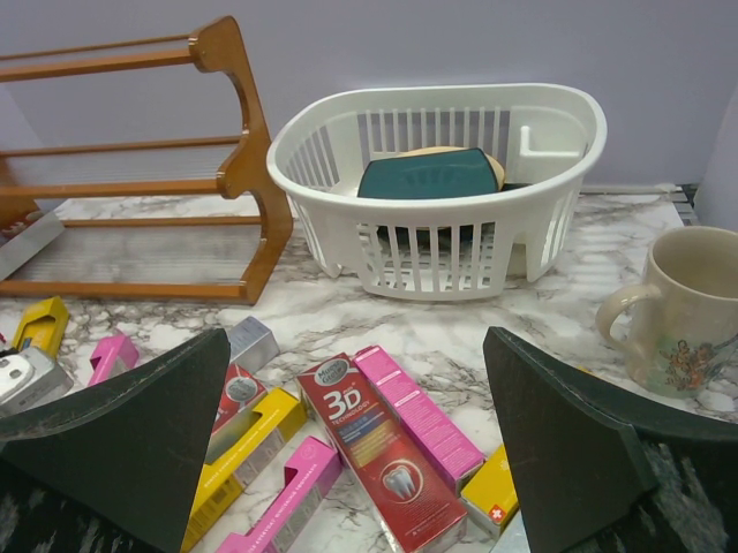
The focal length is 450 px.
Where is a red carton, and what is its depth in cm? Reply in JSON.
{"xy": [421, 515], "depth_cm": 33.0}
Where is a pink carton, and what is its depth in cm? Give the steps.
Position in the image: (439, 438)
Opposite edges: (405, 426), (432, 401)
Size in the image = sqrt((432 - 405)^2 + (426 - 401)^2) = 37 px
True size ≈ 3.4 cm
Depth = focal length * true size / size in the image = 450 * 3.4 / 37 = 41.4 cm
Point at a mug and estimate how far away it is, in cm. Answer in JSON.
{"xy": [683, 336], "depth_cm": 36.3}
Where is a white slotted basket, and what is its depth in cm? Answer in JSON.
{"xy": [434, 250], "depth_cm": 47.8}
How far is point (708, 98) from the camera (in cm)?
61.5
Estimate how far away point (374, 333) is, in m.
0.53
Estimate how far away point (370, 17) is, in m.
0.63
